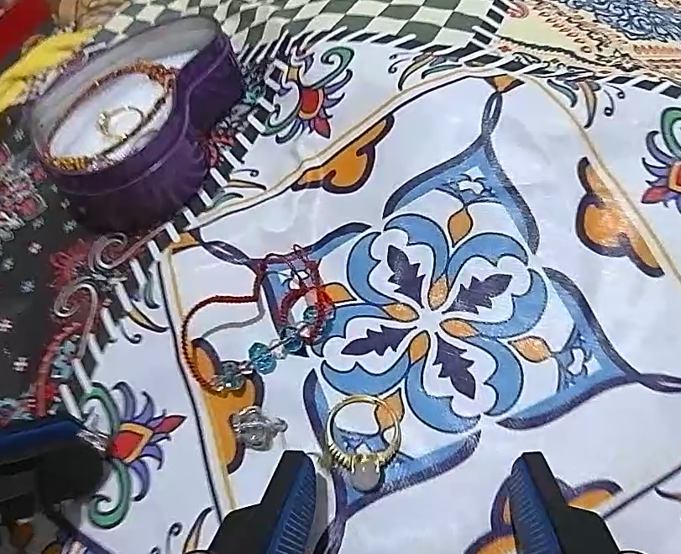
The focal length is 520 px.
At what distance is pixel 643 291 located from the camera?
0.131 m

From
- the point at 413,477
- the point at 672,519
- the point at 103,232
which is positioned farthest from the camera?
the point at 103,232

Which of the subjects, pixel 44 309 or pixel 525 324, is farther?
pixel 44 309

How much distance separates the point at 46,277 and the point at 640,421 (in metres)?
0.214

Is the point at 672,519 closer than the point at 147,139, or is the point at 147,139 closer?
the point at 672,519

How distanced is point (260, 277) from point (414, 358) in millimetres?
56

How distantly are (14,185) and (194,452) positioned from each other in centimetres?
19.0

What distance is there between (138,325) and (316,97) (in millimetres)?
105

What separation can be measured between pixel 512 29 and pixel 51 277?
0.692ft

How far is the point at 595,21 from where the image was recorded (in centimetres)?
20.3

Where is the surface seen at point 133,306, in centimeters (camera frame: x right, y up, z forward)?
(-7.0, -0.8, 16.7)

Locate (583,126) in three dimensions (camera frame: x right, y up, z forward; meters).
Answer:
(0.077, 0.051, 0.151)

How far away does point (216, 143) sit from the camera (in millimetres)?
210

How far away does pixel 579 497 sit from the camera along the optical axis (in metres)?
0.109

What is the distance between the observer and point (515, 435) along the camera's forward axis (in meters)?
0.124

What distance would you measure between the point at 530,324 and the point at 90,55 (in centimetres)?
28.3

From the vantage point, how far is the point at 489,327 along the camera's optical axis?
142 millimetres

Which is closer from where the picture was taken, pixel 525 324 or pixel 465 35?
pixel 525 324

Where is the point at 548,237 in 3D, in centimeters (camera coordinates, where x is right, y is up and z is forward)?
(6.1, 1.3, 14.5)

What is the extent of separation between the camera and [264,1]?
10.01 inches

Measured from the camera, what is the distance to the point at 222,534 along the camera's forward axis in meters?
0.087

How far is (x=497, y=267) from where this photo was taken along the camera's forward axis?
14.8 cm

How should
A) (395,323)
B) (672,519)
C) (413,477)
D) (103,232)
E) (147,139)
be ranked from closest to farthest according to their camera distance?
(672,519) → (413,477) → (395,323) → (147,139) → (103,232)
